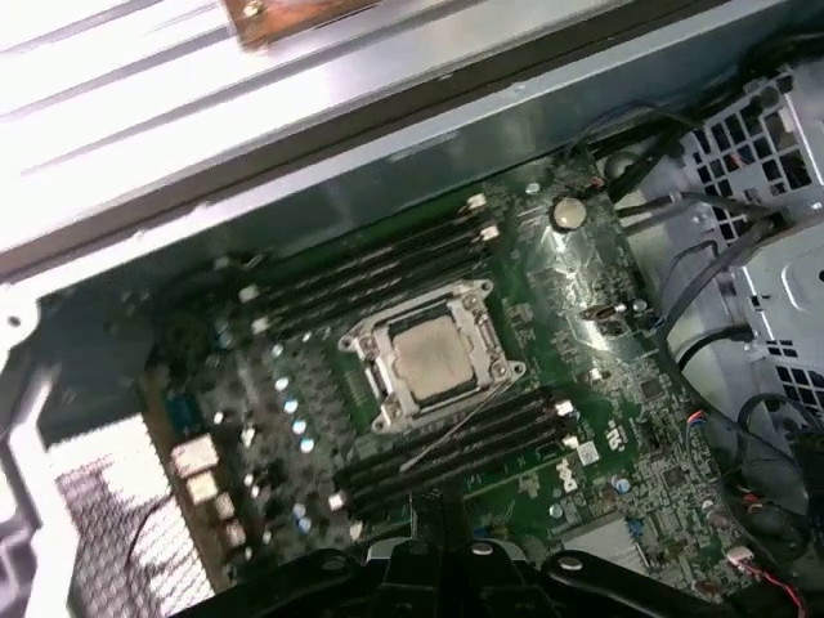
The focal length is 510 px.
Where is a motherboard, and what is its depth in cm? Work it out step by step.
Pixel: (461, 341)
Edges: (186, 516), (660, 369)
Size in pixels = √((660 - 186)² + (516 - 369)²) = 496 px
True size ≈ 30.0 cm
Distance = focal length × true size / size in pixels = 510 × 30.0 / 496 = 30.8 cm
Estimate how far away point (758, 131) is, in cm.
27.1
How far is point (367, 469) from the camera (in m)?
0.318
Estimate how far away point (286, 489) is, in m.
0.319
